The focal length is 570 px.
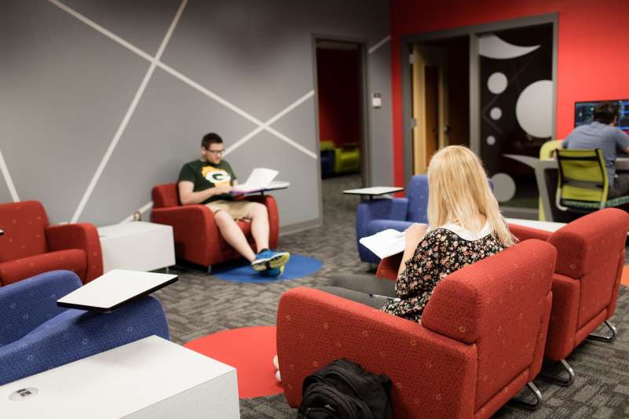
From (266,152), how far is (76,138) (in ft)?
6.64

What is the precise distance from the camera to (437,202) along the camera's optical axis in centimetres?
209

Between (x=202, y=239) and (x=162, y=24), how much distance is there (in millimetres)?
2006

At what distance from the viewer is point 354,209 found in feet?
25.2

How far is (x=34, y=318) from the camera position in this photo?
7.35 ft

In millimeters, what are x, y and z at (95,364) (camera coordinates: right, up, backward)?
(-651, -461, -1685)

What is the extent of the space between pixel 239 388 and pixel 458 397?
1200 mm

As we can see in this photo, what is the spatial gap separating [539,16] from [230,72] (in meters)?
3.36

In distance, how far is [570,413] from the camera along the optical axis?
2266 mm

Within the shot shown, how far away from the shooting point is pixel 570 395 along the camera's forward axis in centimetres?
242

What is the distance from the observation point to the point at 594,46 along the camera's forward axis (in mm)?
5758

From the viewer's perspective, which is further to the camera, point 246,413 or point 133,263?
point 133,263

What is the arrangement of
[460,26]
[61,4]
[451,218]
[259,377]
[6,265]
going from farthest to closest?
[460,26]
[61,4]
[6,265]
[259,377]
[451,218]

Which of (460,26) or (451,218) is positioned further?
(460,26)

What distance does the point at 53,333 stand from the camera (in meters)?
1.72

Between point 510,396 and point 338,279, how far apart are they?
3.07 feet

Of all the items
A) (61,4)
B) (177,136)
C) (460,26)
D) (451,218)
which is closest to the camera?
(451,218)

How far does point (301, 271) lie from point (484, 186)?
2.67m

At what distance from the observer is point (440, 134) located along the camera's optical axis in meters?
7.98

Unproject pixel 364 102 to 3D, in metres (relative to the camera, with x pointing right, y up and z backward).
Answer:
(0.64, 1.37, -7.23)

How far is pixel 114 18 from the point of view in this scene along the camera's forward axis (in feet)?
15.5

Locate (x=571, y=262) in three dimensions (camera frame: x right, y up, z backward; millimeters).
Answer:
(1088, -225, -2402)

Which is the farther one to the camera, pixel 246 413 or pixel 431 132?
pixel 431 132
